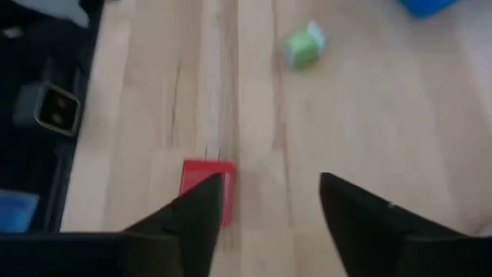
Is the blue basket near column 18, row 202 at a distance of less than 0.56m from the tips of the gripper fingers?
yep
Q: lateral offset of the red block from the end effector's fingertips. [meters]
0.054 left
How far forward of the tool tip is the red block, along the tool axis? [meters]
0.099
